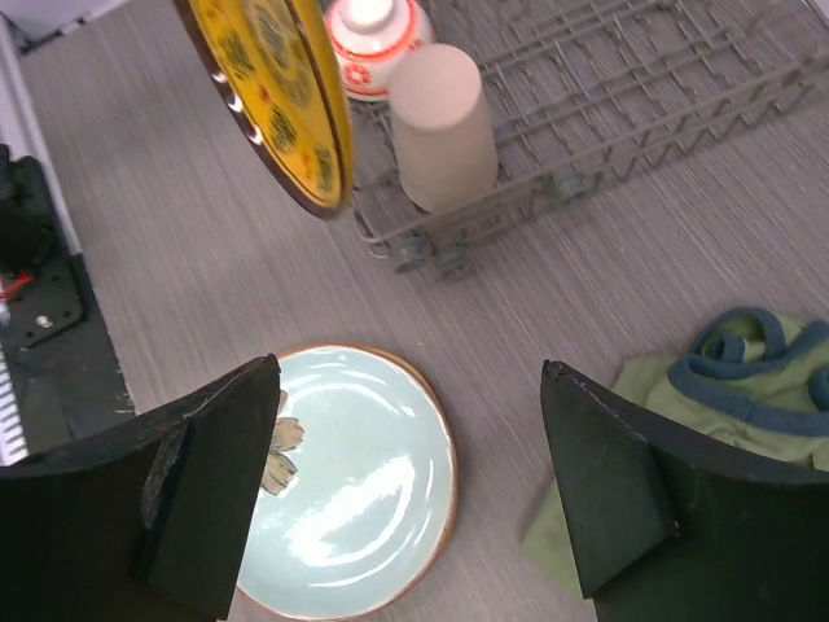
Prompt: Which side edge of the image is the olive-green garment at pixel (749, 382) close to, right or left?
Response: right

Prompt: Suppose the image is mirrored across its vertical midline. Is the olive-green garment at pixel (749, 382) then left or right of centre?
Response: left

